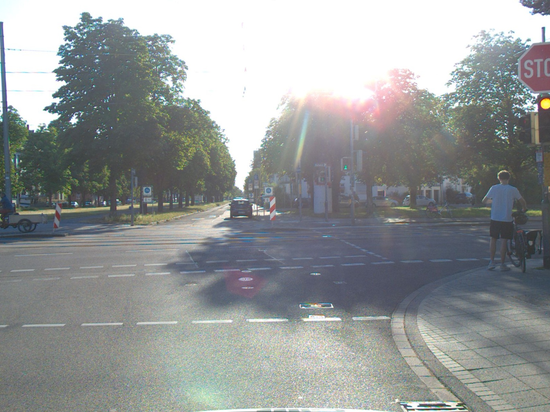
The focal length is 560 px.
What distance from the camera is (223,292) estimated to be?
29.8 feet

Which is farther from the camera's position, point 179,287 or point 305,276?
point 305,276

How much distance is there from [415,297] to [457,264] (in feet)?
12.8

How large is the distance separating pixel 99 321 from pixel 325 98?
31474mm

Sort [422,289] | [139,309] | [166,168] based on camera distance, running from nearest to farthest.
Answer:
[139,309]
[422,289]
[166,168]

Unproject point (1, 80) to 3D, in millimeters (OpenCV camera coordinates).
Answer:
(-16357, -7186, 33091)

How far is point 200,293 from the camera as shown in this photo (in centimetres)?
903

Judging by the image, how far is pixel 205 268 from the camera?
11.9m

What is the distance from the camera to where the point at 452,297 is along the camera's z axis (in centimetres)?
837

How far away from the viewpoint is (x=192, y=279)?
411 inches

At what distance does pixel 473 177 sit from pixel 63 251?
53.5 metres

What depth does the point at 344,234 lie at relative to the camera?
19979 mm

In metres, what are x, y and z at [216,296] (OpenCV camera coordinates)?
(-0.94, 1.38, 8.85)

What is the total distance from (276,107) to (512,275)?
38.1m

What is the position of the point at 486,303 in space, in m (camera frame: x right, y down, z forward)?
(2.88, 1.27, 7.58)

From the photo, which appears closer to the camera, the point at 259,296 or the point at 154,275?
the point at 259,296

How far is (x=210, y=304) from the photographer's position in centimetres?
816

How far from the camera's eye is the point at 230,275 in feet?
36.0

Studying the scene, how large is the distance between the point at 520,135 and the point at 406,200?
104 ft

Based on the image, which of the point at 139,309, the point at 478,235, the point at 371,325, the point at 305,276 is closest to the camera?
the point at 371,325

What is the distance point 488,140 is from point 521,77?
24840 millimetres

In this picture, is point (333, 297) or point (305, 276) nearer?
point (333, 297)

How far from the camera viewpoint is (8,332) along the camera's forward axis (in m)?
6.43
